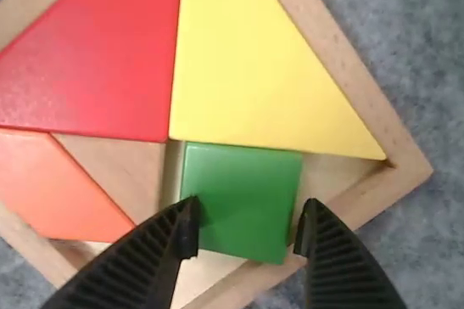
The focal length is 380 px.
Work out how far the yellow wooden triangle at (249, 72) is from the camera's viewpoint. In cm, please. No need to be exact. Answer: 11 cm.
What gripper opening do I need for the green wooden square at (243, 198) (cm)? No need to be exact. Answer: 4 cm.
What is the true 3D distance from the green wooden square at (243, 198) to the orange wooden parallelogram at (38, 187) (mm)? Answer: 65 mm.
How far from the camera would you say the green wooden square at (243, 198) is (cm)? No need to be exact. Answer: 12 cm.
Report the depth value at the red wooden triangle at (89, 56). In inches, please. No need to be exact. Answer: 4 in.
